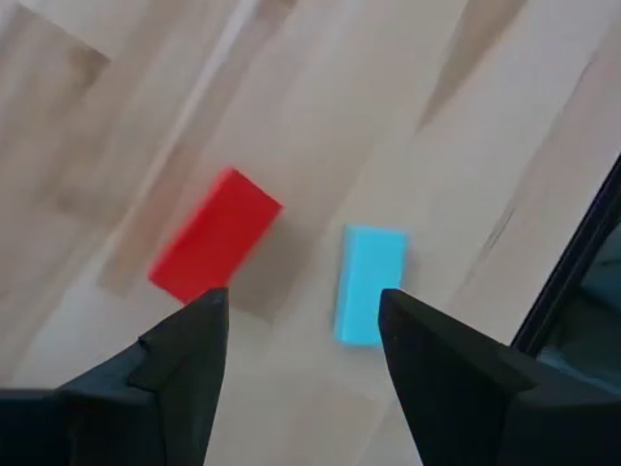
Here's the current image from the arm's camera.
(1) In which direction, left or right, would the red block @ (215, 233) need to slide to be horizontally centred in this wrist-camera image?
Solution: right
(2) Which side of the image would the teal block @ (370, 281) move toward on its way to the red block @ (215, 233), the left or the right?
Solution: left
